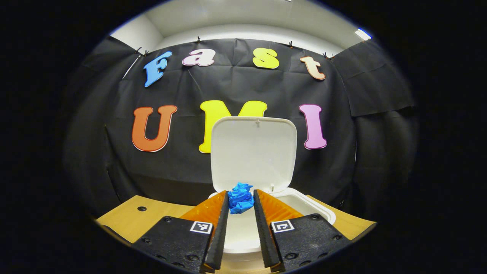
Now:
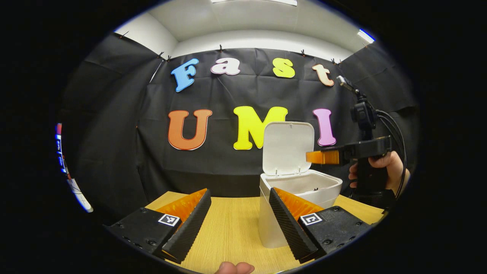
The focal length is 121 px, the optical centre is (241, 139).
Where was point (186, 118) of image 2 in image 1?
[150, 115]
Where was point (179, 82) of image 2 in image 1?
[148, 77]
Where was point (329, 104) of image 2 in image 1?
[319, 100]
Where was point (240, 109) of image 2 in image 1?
[208, 104]
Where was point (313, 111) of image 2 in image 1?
[299, 107]
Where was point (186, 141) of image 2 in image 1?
[148, 142]
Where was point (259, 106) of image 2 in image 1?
[231, 100]
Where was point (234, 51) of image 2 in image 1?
[211, 42]
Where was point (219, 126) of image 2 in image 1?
[184, 124]
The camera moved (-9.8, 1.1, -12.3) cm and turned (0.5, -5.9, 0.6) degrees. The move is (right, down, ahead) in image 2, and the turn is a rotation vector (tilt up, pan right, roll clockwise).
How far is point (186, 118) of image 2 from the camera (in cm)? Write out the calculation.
In image 1: (150, 115)
Lens distortion: too large to triangulate
Depth by eye ≈ 67.5 cm
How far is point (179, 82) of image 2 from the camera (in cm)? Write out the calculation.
In image 1: (148, 77)
Lens distortion: too large to triangulate
Depth by eye ≈ 69.5 cm
